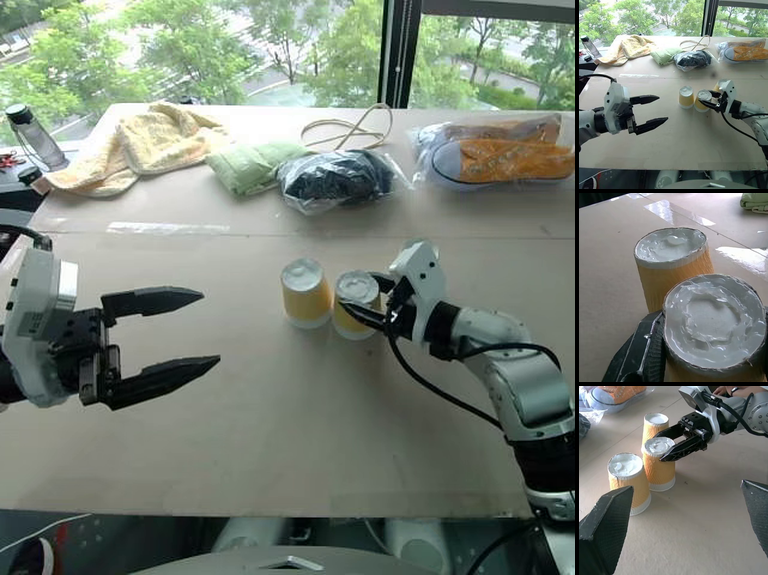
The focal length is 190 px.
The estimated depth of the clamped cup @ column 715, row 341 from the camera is eight centimetres.
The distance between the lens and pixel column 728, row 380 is seven centimetres.
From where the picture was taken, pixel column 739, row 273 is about twenty-three centimetres away.
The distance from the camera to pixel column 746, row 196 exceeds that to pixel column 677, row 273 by twenty-two centimetres.
